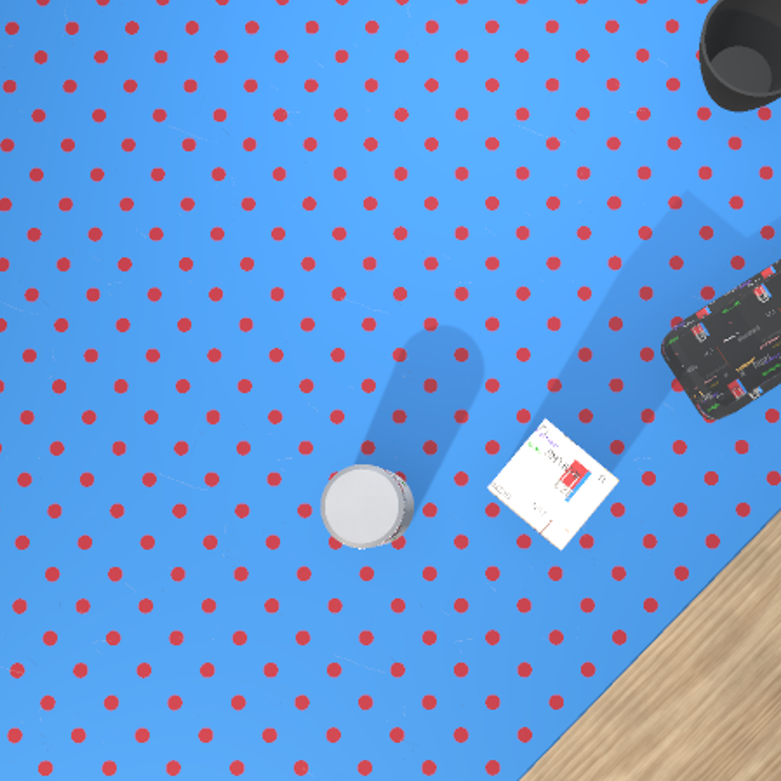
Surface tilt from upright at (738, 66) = 90 degrees
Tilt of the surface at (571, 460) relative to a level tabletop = 0 degrees
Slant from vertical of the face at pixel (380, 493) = 90 degrees
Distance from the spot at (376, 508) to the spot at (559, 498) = 15.2 cm
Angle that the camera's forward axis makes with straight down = 7 degrees
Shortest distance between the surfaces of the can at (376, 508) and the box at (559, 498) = 6.7 cm
